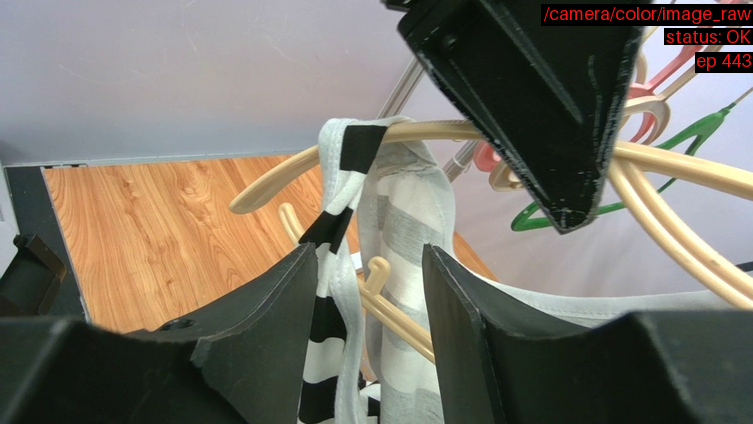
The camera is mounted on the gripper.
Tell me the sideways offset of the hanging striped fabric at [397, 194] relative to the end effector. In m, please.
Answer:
0.012 m right
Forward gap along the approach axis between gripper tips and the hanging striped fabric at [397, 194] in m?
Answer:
0.034 m
